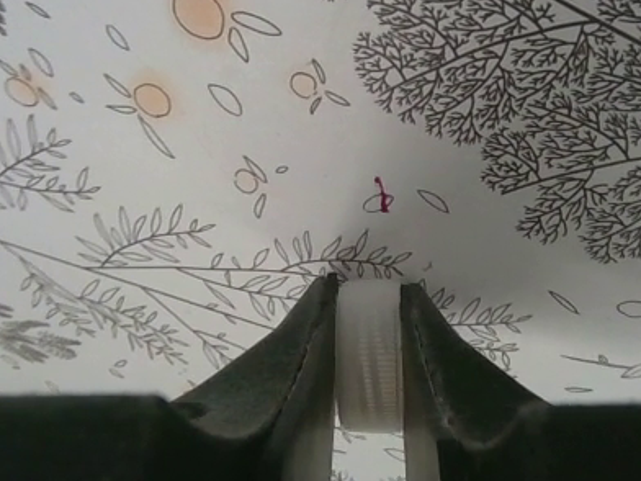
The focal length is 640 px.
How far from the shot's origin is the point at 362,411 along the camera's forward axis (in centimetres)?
14.0

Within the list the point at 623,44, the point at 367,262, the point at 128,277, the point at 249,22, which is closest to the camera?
the point at 623,44

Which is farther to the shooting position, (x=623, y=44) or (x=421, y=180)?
(x=421, y=180)

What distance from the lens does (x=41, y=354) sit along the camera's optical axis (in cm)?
21.1

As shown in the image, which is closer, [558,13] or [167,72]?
[558,13]

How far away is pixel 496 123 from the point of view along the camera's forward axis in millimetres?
119

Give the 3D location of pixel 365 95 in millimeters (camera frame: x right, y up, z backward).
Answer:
(9, 28, -124)

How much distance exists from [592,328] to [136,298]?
0.386 ft

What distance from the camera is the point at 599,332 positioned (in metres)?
0.138

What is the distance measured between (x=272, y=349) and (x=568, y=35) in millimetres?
72

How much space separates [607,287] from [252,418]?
3.51 inches

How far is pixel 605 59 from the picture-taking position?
105 millimetres

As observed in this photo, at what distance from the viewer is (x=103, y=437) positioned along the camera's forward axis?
0.116ft

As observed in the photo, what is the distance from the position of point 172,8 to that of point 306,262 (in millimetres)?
63

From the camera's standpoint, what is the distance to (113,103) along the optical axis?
14.5 cm

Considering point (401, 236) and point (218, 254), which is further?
point (218, 254)

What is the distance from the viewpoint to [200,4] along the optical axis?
0.125 meters

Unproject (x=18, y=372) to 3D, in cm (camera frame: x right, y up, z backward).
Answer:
(-9.8, -4.3, -22.0)

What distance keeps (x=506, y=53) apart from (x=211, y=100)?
6.1 cm

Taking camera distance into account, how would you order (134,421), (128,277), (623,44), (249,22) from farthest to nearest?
(128,277) → (249,22) → (623,44) → (134,421)

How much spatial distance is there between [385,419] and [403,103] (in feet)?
0.222

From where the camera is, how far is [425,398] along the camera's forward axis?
0.080 metres

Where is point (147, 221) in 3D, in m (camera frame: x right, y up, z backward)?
(-0.042, 0.005, -0.163)
